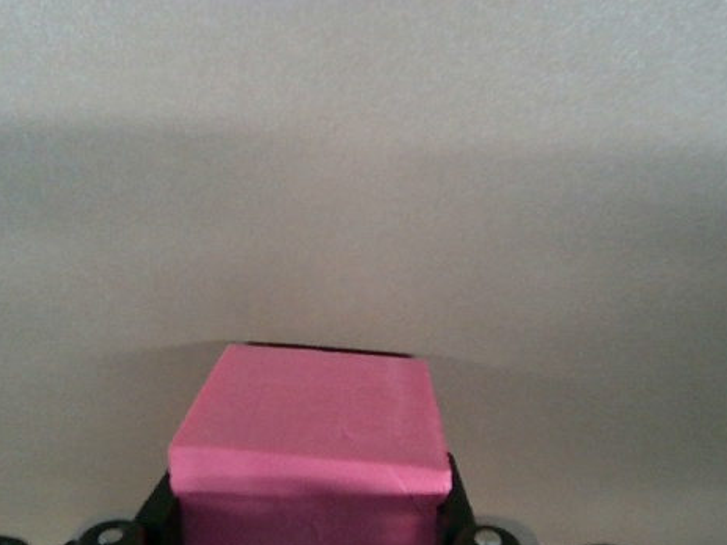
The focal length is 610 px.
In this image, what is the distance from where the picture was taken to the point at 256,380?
15.9 cm

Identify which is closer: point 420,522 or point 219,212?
point 420,522

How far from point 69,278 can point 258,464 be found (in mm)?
92

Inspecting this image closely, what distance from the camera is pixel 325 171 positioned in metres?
0.170

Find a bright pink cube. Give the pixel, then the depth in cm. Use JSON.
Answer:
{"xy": [308, 492], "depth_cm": 13.0}

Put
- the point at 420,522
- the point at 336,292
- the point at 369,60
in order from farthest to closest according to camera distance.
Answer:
the point at 336,292
the point at 369,60
the point at 420,522

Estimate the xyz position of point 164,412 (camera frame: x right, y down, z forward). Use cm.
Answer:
(-6.4, 4.5, 19.4)

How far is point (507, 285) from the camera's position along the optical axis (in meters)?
0.181

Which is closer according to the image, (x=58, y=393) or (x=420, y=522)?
(x=420, y=522)

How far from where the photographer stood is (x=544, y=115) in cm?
16.6

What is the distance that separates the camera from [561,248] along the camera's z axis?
0.582 ft

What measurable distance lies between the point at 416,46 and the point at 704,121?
8.1 cm

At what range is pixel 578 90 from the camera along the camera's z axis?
0.163 m

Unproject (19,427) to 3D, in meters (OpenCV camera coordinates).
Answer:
(-0.113, 0.051, 0.196)

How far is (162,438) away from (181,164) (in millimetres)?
90

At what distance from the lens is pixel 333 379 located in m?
0.163

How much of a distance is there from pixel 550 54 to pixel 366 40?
4.9 centimetres

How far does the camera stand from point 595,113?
0.165m
